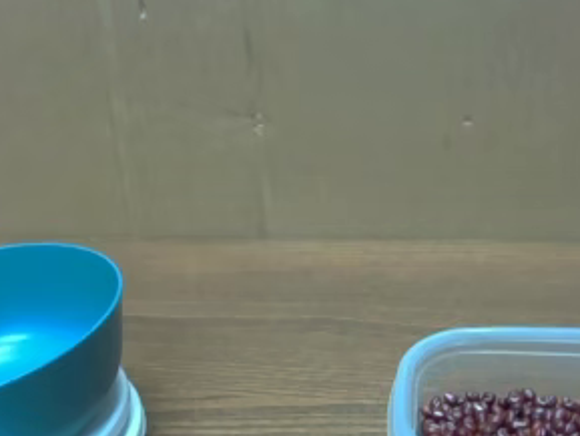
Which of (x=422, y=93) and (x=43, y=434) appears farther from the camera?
(x=422, y=93)

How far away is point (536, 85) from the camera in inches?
21.66

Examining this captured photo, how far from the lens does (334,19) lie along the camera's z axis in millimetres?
568

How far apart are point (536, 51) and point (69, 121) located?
440 mm

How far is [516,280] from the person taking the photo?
20.83 inches

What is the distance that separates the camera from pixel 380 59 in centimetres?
57.1

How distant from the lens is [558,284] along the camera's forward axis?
0.516 metres

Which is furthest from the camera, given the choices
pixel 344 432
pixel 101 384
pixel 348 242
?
pixel 348 242

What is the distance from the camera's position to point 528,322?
469mm

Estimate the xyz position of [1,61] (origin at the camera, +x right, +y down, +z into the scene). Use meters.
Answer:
(-0.284, -0.153, 0.650)

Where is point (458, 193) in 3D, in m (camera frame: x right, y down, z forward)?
(0.154, -0.022, 0.597)

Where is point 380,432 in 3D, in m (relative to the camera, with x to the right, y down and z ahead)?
(0.053, 0.125, 0.373)

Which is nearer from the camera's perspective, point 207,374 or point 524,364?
point 524,364

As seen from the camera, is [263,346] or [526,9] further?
[526,9]

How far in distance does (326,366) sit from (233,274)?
172mm

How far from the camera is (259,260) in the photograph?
608 millimetres

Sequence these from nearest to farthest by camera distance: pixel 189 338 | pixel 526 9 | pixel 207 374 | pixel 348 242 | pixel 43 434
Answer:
pixel 43 434, pixel 207 374, pixel 189 338, pixel 526 9, pixel 348 242

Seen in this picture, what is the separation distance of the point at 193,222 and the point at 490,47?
1.064 feet

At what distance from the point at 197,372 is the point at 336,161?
0.830 feet

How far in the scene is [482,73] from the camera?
0.556m

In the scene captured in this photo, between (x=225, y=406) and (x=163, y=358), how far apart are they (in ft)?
0.261

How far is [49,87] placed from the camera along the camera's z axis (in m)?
0.648

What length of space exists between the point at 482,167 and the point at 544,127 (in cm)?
6.1
